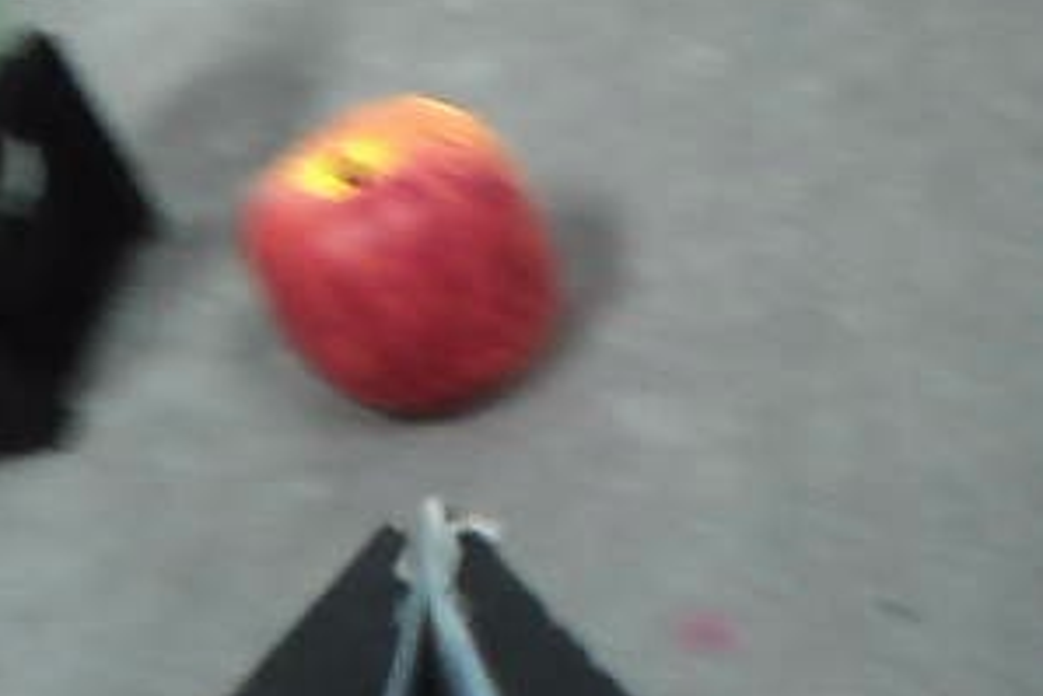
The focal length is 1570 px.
> Tell me if the apple at column 397, row 239 would slide into a 0.1 m opening without touching the sides.
Yes.
> How far off is the apple at column 397, row 239 from whoever took this picture, in m? Tell me briefly.
Looks like 0.362 m.
